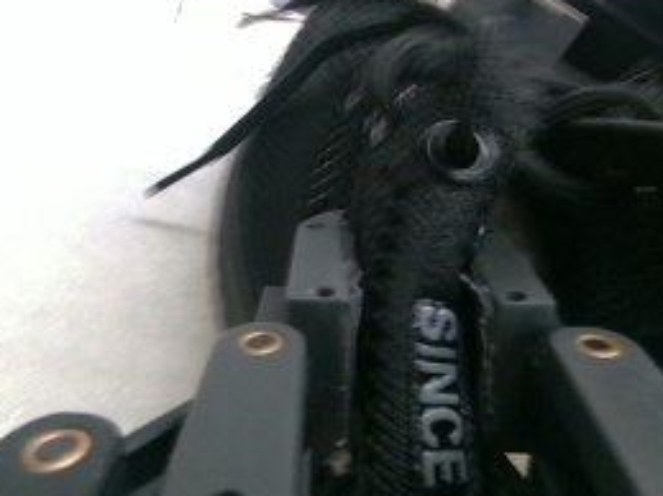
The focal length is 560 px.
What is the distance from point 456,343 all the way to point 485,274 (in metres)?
0.01

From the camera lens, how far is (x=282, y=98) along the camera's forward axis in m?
0.16

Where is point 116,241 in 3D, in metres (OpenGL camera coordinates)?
(-0.152, 0.004, -0.402)

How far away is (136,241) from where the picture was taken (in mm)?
410

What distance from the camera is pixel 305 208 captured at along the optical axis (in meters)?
0.14

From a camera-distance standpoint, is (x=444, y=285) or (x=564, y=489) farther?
(x=444, y=285)

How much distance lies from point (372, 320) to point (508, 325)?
0.02m

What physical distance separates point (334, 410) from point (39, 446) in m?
0.04

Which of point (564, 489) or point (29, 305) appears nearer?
point (564, 489)

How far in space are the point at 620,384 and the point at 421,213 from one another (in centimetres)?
4.3

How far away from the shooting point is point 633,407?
62 millimetres

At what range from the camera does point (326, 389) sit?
0.09 meters

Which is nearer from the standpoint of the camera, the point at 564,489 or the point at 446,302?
the point at 564,489

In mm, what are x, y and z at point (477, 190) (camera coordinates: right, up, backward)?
(25, 10, -96)

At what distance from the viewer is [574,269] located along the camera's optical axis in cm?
14.7

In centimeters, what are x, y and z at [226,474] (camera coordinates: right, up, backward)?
(-1.1, -2.3, -5.6)

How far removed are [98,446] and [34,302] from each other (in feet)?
1.07

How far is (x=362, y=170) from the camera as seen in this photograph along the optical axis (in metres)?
0.11

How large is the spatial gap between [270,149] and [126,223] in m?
0.29

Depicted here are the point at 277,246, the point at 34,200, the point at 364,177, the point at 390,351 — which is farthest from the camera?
the point at 34,200

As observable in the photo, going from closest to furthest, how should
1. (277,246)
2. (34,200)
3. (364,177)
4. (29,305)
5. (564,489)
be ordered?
1. (564,489)
2. (364,177)
3. (277,246)
4. (29,305)
5. (34,200)

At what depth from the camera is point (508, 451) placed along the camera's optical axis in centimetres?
8.3

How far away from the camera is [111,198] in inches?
16.68
